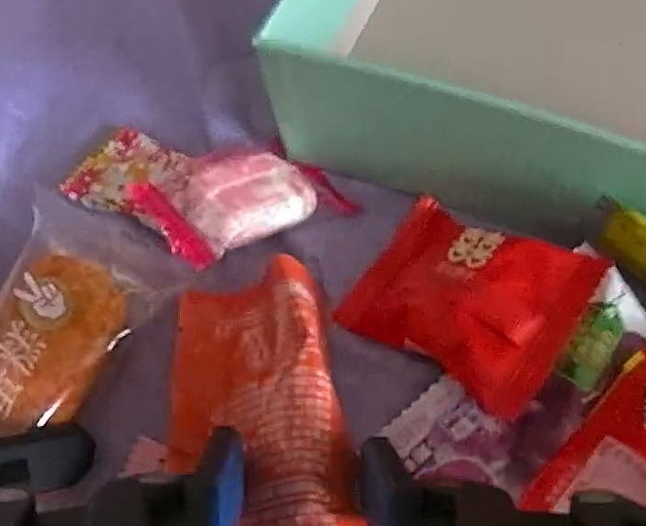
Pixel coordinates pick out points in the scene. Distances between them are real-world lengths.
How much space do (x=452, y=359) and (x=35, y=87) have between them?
208 mm

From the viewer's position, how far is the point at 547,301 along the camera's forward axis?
0.577 feet

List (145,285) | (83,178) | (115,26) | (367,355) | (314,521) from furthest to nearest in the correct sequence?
(115,26) > (83,178) > (145,285) > (367,355) > (314,521)

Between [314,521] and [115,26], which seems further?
[115,26]

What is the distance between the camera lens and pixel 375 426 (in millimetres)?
179

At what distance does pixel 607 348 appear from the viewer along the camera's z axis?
170mm

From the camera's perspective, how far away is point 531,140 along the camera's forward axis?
166 mm

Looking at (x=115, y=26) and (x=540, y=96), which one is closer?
(x=540, y=96)

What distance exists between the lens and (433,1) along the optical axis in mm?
248

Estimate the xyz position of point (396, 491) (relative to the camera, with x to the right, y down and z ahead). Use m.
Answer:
(0.011, 0.035, 0.100)

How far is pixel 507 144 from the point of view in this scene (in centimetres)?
17.2

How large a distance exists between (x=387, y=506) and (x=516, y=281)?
99 mm

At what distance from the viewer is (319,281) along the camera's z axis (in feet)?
0.663

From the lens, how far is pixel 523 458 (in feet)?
0.535

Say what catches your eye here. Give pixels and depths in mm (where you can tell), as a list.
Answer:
- long orange snack packet [265,361]
- cake packet [33,351]: 195 mm
- red packet [472,313]: 180 mm

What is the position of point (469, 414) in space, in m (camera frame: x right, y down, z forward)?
(0.039, 0.040, 0.173)

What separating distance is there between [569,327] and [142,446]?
12.4 cm

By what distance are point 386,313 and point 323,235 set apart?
3.5 centimetres
